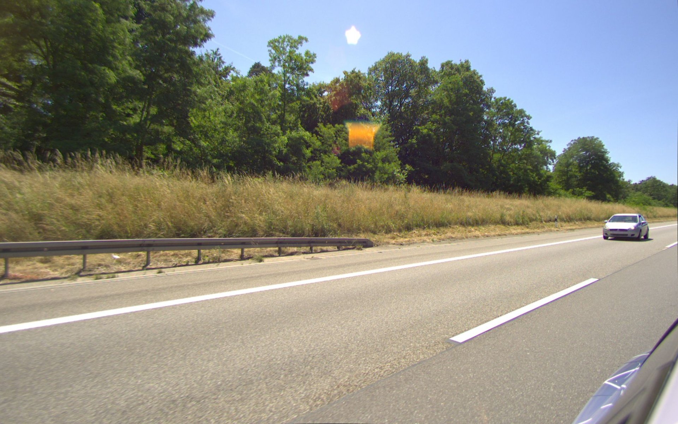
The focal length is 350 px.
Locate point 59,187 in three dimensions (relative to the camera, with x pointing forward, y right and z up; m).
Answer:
(9.95, -7.80, 0.57)

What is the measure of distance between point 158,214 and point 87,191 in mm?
2009

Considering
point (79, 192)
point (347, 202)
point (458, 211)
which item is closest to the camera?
point (79, 192)

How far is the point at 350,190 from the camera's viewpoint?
18.3 metres

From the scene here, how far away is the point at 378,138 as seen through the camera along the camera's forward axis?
121ft

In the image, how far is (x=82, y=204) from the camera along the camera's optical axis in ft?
32.3

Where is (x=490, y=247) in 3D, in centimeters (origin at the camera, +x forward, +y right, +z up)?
(1438, 640, -157)

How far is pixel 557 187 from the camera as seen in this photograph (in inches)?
2820

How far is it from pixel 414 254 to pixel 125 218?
9.11 meters

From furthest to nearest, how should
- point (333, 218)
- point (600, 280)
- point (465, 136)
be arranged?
point (465, 136) → point (333, 218) → point (600, 280)

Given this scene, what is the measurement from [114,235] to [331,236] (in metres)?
6.84

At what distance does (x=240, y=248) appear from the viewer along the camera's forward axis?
11.2 metres

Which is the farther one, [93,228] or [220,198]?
[220,198]

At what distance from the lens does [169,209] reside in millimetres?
11492

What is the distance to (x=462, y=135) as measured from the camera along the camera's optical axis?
47.5m

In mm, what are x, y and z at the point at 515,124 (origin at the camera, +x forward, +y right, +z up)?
(56463, 29064, 12995)

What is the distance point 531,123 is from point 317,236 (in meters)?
57.2

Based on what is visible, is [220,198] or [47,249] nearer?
[47,249]

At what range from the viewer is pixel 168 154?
22616mm

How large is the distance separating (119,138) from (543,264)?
19225mm

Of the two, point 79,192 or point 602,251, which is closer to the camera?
point 79,192

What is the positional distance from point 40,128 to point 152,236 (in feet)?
44.2

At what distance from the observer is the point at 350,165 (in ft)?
101
